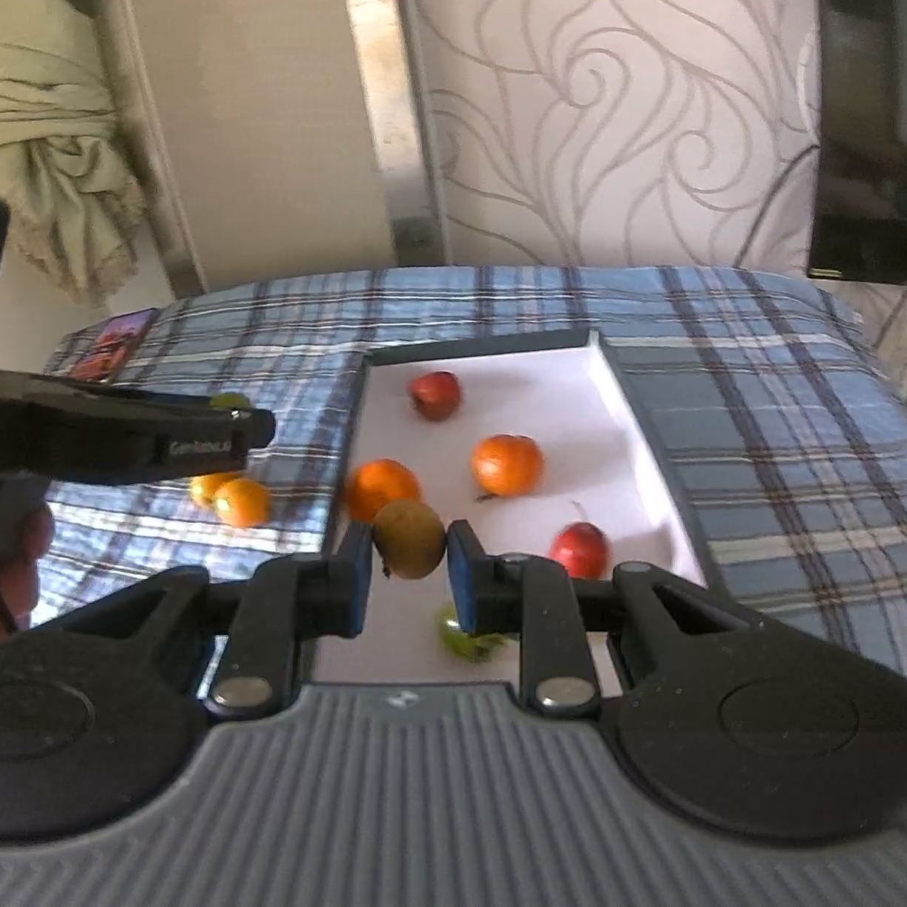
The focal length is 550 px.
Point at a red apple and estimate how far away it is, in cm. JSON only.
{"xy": [435, 393], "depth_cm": 36.9}
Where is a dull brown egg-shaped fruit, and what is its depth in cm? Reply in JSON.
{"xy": [406, 530], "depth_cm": 13.7}
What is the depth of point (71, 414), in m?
0.13
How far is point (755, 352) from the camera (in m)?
0.39
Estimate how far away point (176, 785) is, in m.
0.04
